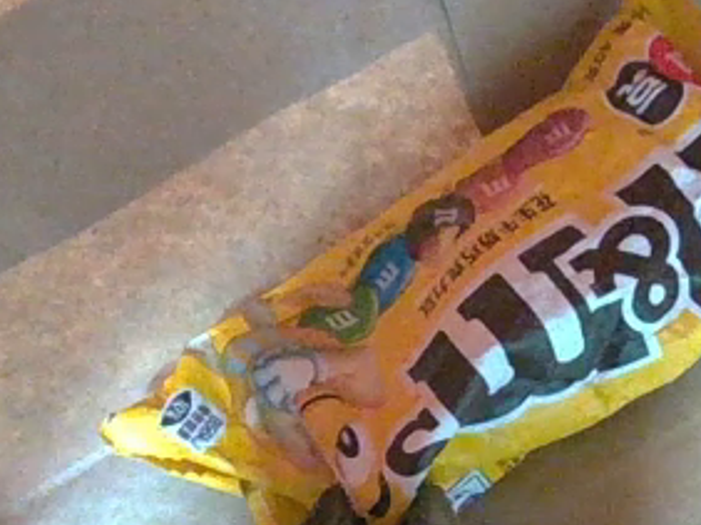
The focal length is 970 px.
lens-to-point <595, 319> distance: 137mm
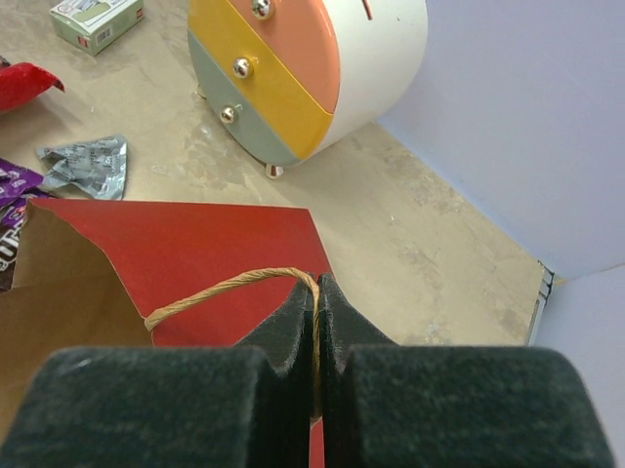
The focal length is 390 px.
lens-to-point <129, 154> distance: 467mm
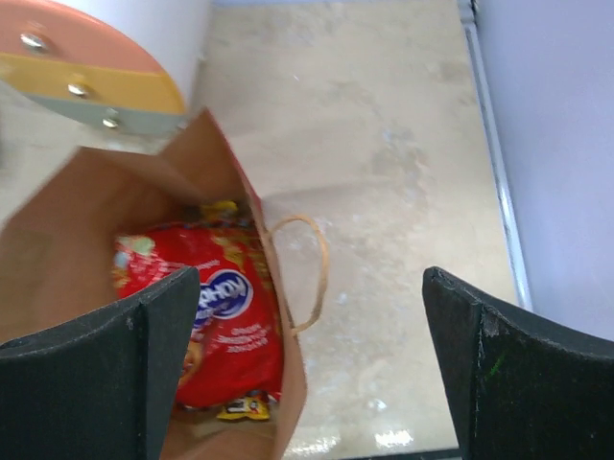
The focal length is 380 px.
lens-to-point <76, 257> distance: 347mm
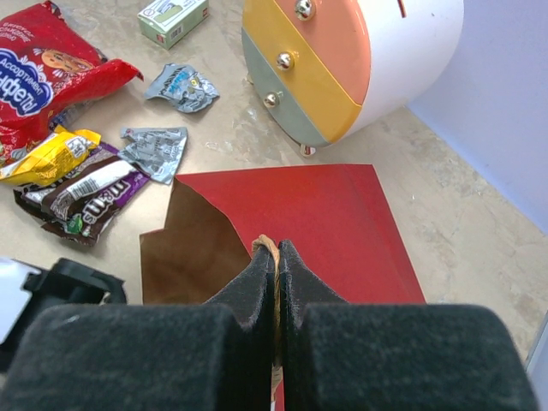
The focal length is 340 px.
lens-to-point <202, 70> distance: 544mm
